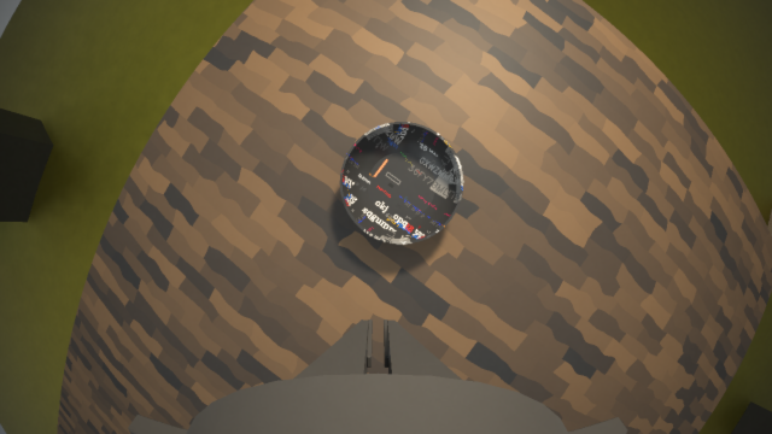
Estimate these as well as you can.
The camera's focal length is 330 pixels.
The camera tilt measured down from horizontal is 87°.
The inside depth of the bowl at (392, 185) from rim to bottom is 2.5 centimetres.
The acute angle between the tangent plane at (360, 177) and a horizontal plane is 42°.
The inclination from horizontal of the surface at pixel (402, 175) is 0°.
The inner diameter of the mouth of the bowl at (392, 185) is 8.1 centimetres.
